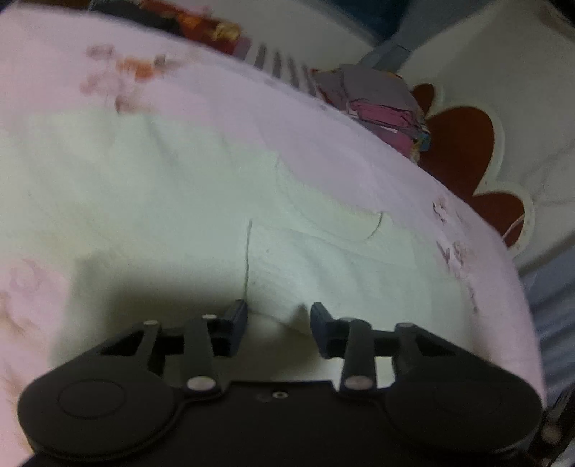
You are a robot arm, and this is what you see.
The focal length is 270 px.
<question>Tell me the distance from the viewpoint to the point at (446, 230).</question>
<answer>460 millimetres</answer>
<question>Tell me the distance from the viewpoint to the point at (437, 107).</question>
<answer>1375 millimetres</answer>
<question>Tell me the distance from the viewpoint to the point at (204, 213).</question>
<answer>184 millimetres</answer>
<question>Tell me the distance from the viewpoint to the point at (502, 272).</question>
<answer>603 millimetres</answer>
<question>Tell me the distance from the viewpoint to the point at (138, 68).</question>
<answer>218 millimetres</answer>
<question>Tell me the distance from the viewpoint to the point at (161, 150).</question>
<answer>190 millimetres</answer>
